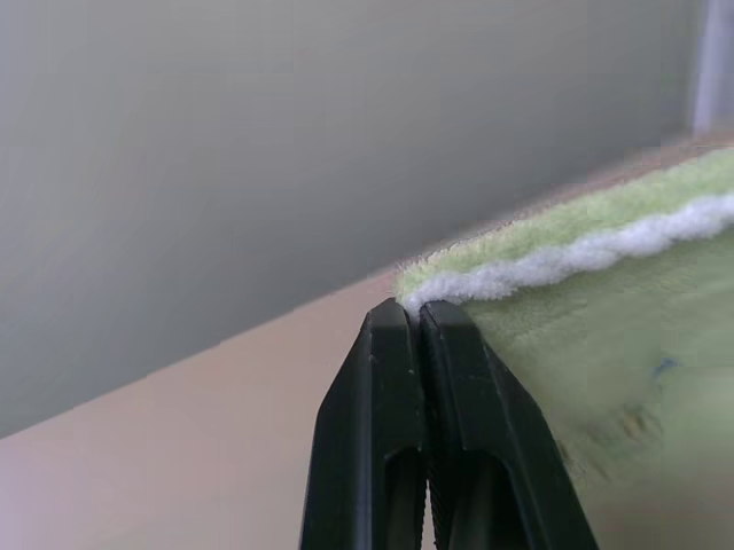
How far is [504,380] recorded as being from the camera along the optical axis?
70 millimetres

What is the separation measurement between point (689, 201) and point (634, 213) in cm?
1.1

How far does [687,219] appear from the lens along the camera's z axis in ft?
0.294

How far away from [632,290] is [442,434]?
2.44 inches

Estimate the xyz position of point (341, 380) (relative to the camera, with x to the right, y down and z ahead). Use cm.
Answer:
(-0.4, 1.7, 7.3)

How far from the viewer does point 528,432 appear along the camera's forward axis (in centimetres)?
6.3

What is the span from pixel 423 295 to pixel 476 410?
0.029m

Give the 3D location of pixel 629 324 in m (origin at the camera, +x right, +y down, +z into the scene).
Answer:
(0.060, 0.011, 0.102)

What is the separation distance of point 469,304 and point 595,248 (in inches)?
1.07

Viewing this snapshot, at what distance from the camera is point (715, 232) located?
3.61 inches

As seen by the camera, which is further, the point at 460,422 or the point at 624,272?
the point at 624,272

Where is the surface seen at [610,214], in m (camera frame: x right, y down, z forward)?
(0.050, -0.013, 0.092)

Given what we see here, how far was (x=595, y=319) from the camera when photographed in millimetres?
100

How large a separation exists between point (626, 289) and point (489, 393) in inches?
2.10

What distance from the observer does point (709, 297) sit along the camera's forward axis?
0.099 metres

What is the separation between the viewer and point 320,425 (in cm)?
6.6

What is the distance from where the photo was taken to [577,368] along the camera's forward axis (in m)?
0.105

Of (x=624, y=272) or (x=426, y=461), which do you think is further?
(x=624, y=272)

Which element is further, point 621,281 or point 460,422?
point 621,281

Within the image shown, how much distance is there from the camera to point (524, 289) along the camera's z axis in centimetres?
9.2

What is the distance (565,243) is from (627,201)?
1.7 cm
